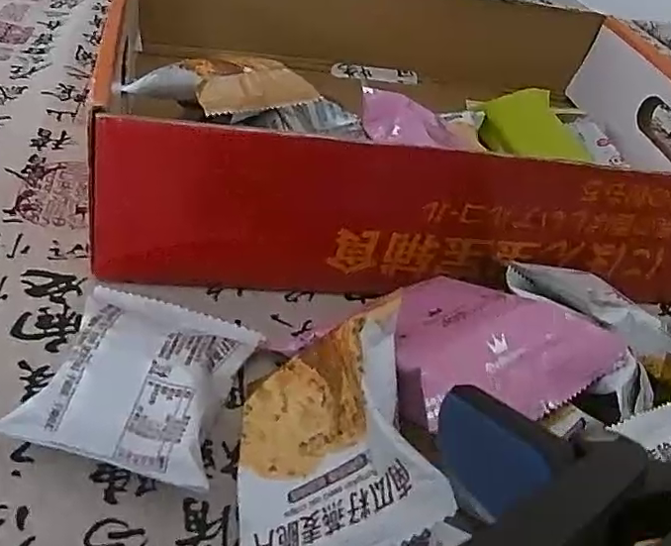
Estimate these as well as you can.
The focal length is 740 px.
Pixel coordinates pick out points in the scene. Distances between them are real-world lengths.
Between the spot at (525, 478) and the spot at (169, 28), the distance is 15.3 inches.
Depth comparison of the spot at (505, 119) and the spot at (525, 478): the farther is the spot at (505, 119).
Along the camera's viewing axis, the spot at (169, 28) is 16.8 inches out.
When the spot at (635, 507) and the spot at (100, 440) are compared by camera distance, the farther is the spot at (100, 440).
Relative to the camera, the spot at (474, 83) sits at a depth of 19.3 inches.
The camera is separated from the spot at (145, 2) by 16.3 inches.
